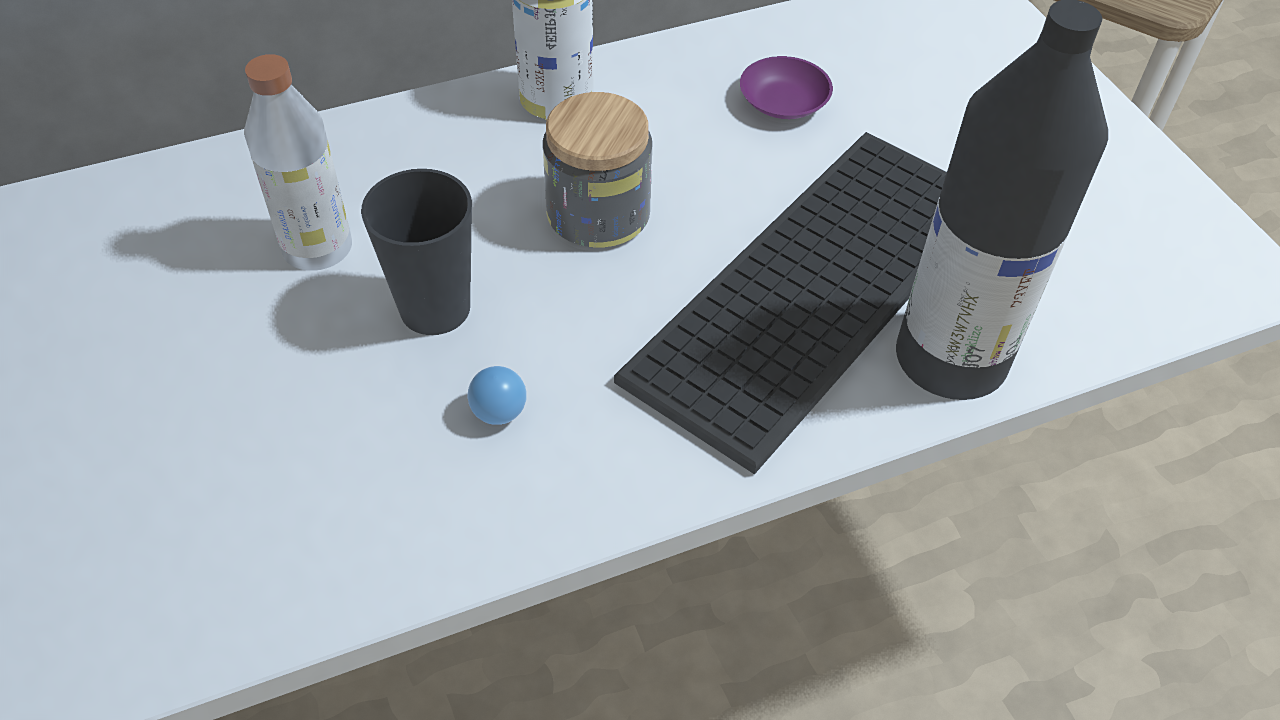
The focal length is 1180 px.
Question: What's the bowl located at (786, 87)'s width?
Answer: Roughly 0.085 m

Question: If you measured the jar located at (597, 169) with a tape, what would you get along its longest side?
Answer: Roughly 0.123 m

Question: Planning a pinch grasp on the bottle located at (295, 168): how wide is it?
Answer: Roughly 0.057 m

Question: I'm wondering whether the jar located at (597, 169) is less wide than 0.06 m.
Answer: No

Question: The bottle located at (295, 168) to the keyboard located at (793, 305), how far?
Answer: Roughly 0.392 m

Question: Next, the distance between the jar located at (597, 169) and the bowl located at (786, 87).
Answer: Roughly 0.285 m

